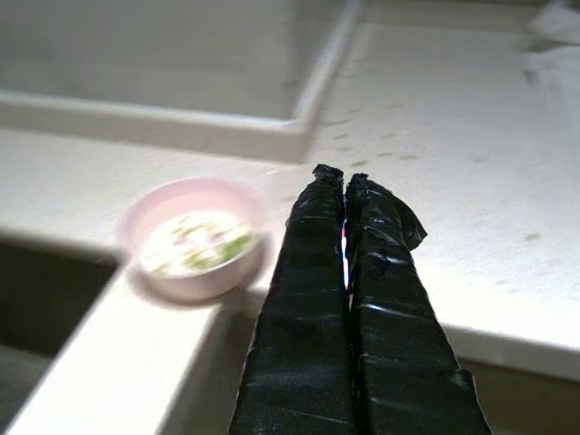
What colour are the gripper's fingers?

Black

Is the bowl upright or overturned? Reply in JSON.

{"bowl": "upright"}

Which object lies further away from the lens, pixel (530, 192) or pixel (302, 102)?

pixel (302, 102)

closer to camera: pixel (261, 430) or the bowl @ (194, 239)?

pixel (261, 430)

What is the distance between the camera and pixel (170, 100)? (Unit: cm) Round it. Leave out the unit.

54

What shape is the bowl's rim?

The bowl's rim is round.

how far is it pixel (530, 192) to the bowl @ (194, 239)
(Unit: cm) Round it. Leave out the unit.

31

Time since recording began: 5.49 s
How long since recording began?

It has been 5.49 s since recording began.

